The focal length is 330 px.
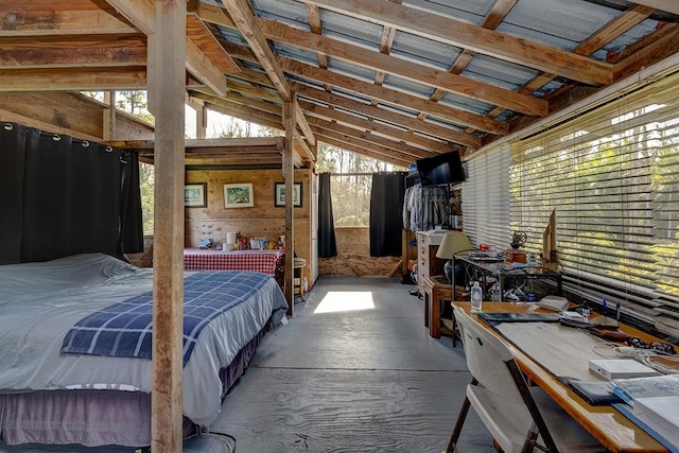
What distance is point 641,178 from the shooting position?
178 centimetres

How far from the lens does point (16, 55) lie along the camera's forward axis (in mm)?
1896

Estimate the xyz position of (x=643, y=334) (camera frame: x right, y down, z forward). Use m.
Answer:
(1.52, 0.54, 1.66)

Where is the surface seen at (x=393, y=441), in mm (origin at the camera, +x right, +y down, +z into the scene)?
(302, 1215, 1874)

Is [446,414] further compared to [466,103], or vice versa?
[466,103]

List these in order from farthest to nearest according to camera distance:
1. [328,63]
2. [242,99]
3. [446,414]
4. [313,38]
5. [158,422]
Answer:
[242,99]
[328,63]
[313,38]
[446,414]
[158,422]

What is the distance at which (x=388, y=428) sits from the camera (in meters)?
1.99

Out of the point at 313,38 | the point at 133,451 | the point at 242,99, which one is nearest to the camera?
the point at 133,451

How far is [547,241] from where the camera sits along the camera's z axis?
2.58 metres

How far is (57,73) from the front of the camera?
222 centimetres

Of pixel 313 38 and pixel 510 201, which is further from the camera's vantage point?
pixel 510 201

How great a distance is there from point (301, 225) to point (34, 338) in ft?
14.1

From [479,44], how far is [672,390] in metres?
1.96

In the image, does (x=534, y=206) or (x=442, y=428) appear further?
(x=534, y=206)

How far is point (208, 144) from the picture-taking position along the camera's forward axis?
4258 mm

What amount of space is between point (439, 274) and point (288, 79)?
327cm

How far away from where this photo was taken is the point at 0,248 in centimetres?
283

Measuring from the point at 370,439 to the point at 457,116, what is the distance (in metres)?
3.11

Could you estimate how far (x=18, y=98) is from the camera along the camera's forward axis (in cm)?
317

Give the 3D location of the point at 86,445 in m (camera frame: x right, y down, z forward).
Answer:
(-1.35, 1.17, 1.77)

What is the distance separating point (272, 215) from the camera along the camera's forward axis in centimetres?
594

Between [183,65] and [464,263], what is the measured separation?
311 cm

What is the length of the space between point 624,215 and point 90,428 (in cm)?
317
